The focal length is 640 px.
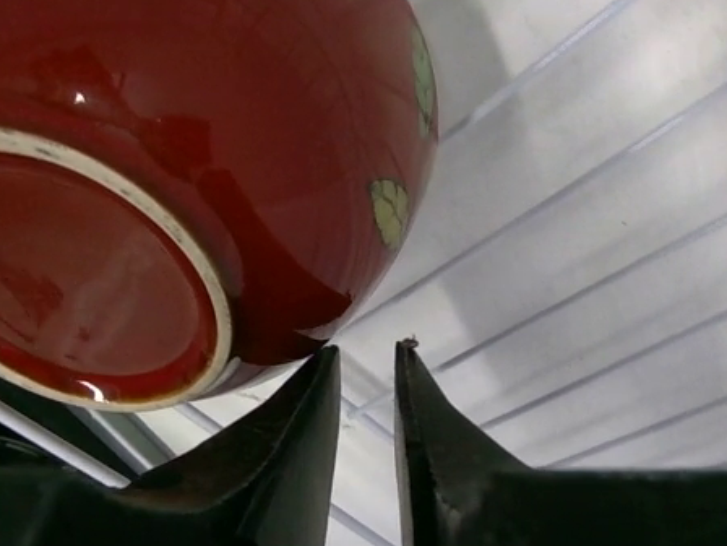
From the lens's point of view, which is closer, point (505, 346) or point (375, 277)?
point (375, 277)

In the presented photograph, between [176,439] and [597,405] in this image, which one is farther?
[176,439]

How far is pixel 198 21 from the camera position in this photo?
0.089 meters

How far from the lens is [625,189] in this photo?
0.173 metres

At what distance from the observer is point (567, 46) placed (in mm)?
153

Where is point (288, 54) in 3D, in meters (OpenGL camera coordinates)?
(-0.011, 0.033, -0.096)

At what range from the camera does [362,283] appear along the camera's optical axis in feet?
0.404

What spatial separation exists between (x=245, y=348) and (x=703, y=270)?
0.468 ft

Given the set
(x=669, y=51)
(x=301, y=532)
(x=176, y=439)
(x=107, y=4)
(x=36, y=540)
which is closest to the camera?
(x=36, y=540)

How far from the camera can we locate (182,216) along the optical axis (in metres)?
0.090

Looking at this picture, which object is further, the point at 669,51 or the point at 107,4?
the point at 669,51

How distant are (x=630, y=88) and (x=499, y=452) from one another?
109 mm

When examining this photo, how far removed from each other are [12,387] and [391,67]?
0.220 m

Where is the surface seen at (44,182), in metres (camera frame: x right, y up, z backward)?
(-0.045, 0.013, -0.092)

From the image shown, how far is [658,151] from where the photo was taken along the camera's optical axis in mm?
165

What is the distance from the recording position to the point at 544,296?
0.198 meters

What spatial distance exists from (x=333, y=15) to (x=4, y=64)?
4.9 centimetres

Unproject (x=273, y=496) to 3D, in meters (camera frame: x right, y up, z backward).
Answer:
(-0.012, -0.029, -0.084)

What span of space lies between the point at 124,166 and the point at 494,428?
0.615 ft

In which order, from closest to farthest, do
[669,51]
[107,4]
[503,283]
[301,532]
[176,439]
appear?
[107,4] < [301,532] < [669,51] < [503,283] < [176,439]

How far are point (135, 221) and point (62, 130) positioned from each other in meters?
0.015

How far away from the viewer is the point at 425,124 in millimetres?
131

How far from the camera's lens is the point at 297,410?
10.8cm
